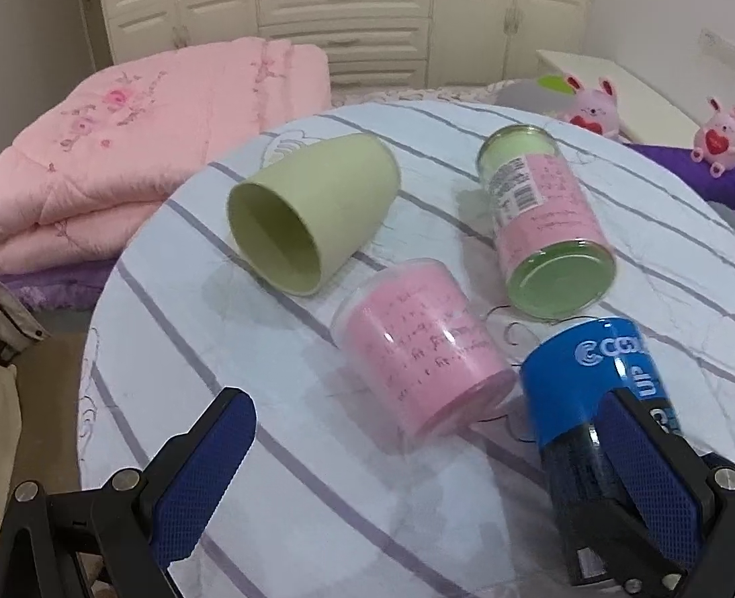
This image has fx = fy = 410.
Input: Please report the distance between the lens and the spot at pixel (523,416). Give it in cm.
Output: 19.2 cm
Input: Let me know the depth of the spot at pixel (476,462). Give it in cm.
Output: 18.0 cm
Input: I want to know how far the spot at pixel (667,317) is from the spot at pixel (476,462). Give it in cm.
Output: 16.6 cm
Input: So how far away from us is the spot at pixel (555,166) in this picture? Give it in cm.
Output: 23.1 cm
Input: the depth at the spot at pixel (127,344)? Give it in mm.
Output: 231 mm
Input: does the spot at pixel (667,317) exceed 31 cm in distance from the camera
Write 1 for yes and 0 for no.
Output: 0
